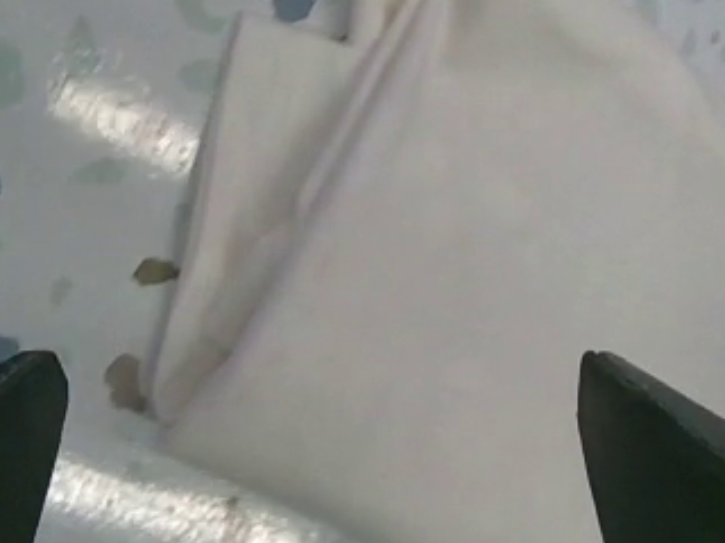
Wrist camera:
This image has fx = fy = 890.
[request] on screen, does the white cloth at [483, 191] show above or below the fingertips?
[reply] The white cloth at [483, 191] appears above the fingertips in the image.
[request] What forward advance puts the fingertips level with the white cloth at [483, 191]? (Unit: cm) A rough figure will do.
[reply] Along where the gripper points, the separation between its tips and the white cloth at [483, 191] is 15 cm.
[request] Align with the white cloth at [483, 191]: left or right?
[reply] In the photo, the white cloth at [483, 191] is found to the right of the gripper.
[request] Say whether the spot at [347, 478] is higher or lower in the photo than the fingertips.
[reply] The spot at [347, 478] is lower in the photo.
